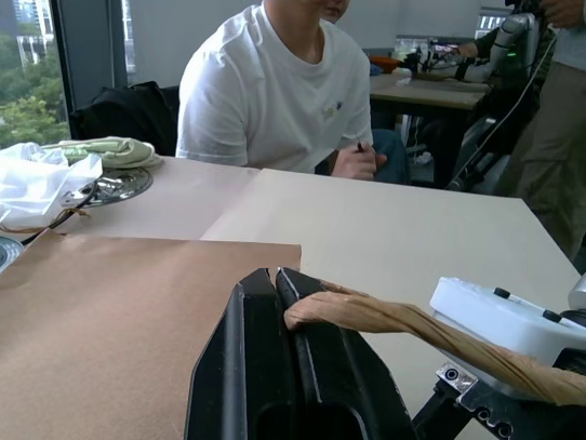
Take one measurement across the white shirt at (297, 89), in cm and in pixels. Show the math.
Real size ≈ 38.7 cm
Edges: (182, 79), (368, 96)
Size in pixels = sqrt((368 - 182)^2 + (96 - 79)^2) = 187 px
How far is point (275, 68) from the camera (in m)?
0.795
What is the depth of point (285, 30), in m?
0.782
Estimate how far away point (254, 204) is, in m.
0.557
